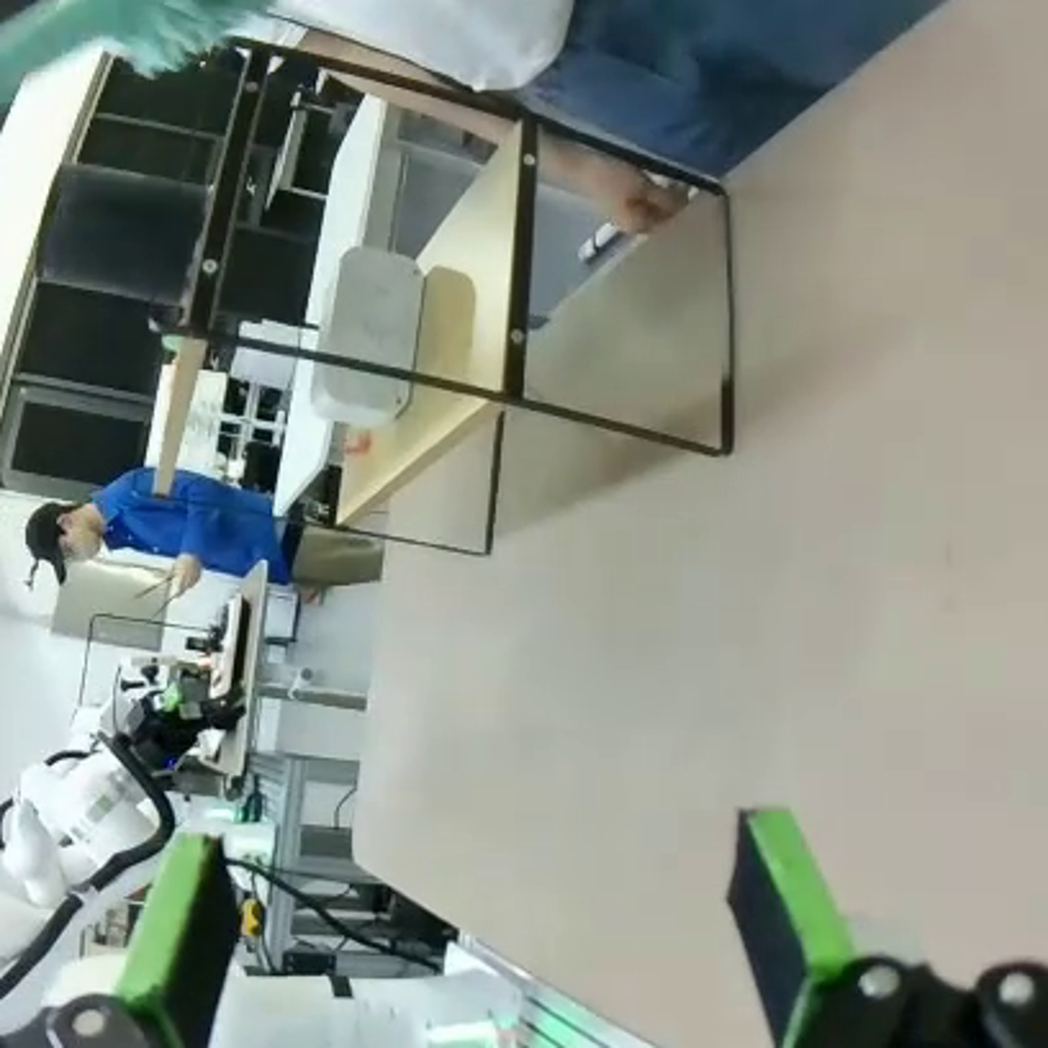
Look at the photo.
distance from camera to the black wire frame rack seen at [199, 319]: 47 cm.
